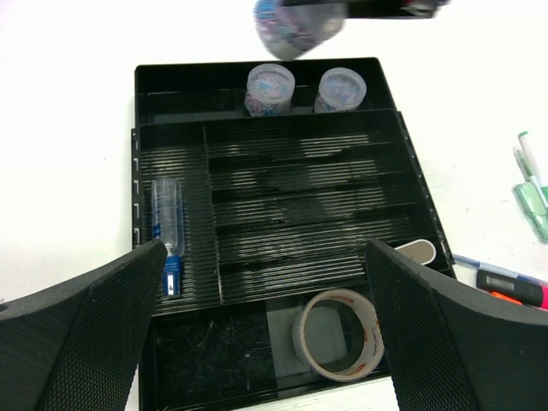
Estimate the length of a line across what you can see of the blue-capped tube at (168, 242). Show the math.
Real size ≈ 12.8 cm
Endpoints: (168, 178), (168, 297)
Size in pixels = 297 - 178 = 119 px
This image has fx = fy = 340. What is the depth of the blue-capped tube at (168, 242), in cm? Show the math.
Distance = focal length * real size / size in pixels = 340 * 12.8 / 119 = 36.6 cm
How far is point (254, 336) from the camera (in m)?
0.348
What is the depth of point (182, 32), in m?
0.499
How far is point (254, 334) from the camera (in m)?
0.349
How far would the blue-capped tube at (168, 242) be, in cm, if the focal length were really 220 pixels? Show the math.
Distance = focal length * real size / size in pixels = 220 * 12.8 / 119 = 23.7 cm
